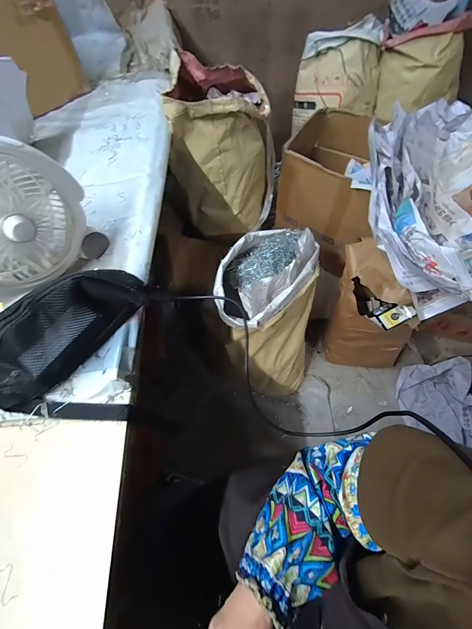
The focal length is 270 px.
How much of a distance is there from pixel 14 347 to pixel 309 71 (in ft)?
4.514

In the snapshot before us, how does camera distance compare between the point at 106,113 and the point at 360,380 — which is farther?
the point at 360,380

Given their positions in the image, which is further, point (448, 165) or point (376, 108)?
point (376, 108)

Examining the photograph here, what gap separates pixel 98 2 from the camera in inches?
38.12

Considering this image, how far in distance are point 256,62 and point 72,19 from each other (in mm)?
729

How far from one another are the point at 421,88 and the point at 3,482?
1.559 m

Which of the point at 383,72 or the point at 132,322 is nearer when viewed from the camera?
the point at 132,322

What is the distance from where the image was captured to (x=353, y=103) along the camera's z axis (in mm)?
1097

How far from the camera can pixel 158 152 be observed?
2.251 ft

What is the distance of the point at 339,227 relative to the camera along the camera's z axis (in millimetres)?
980

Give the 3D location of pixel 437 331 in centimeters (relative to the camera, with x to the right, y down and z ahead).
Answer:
(73.9, 6.2, 100.1)

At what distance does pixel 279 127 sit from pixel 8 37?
1.050 m

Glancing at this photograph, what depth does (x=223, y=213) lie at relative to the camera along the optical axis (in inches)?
40.31

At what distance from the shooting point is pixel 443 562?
169 millimetres

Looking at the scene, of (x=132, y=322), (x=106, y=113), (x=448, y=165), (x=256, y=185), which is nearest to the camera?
(x=132, y=322)

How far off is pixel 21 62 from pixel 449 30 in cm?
131.4

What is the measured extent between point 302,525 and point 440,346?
1006mm

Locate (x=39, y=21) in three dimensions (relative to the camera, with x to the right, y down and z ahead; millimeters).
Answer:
(-498, -740, 686)

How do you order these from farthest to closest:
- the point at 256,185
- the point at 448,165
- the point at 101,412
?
1. the point at 256,185
2. the point at 448,165
3. the point at 101,412

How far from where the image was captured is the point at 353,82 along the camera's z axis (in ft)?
3.386

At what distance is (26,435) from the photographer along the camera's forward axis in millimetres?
393

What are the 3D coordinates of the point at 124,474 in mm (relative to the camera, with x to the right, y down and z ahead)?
(-153, 219, 371)

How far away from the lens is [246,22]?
104.2cm
